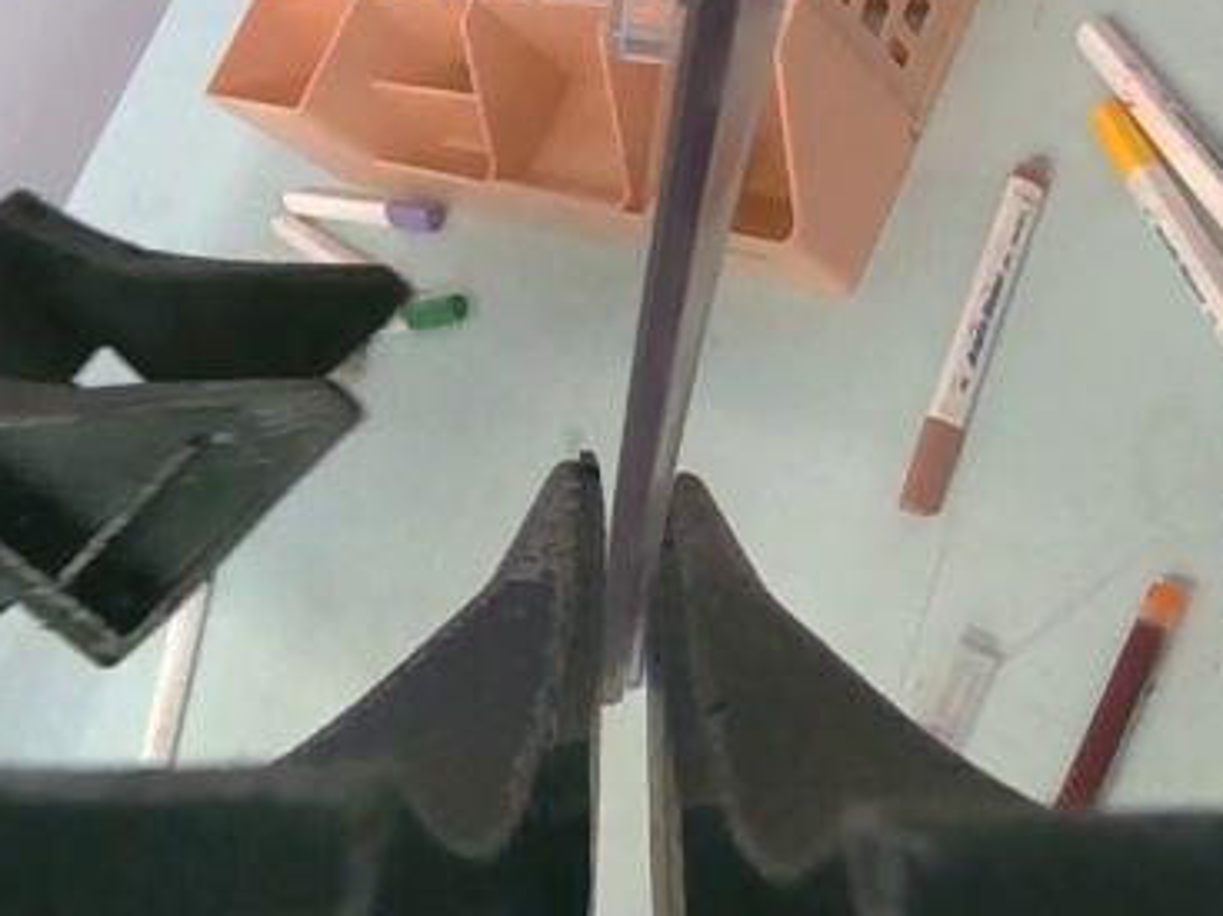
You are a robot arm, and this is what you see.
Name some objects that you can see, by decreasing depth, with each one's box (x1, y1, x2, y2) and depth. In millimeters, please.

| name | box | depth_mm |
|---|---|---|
| white marker | [900, 157, 1050, 516] | 462 |
| red marker | [1053, 580, 1190, 809] | 397 |

